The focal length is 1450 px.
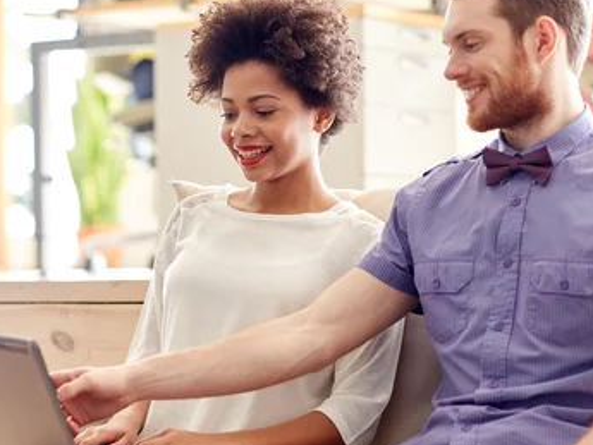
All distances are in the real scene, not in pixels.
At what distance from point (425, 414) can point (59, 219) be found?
5199 mm

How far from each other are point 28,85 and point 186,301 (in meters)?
4.99

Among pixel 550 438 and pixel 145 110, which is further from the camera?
pixel 145 110

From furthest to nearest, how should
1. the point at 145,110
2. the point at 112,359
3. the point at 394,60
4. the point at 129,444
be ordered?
the point at 145,110 → the point at 394,60 → the point at 112,359 → the point at 129,444

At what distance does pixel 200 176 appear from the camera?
3789 mm

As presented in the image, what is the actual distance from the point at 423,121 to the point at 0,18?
3312mm

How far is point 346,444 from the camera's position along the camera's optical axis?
1797 mm

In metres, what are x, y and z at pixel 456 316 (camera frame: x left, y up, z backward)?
(-0.19, -0.11, -1.71)

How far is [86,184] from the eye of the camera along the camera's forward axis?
641 centimetres

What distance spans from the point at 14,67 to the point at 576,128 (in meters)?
5.28

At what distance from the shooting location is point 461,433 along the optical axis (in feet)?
5.34

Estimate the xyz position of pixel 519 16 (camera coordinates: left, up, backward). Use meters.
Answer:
(-0.26, 0.24, -1.70)

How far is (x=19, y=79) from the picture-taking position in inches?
265

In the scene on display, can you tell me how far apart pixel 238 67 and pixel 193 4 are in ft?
6.21

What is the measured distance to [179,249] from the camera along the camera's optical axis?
204cm

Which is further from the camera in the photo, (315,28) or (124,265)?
(124,265)

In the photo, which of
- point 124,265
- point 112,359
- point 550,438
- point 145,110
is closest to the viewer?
point 550,438

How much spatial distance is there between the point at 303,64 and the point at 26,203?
4961 mm

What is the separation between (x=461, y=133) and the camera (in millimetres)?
3994

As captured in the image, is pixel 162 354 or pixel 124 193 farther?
pixel 124 193

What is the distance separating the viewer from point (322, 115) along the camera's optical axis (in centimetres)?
202

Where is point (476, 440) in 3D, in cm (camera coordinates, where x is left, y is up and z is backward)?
(-20, -24, -161)

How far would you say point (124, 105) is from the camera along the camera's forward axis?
258 inches
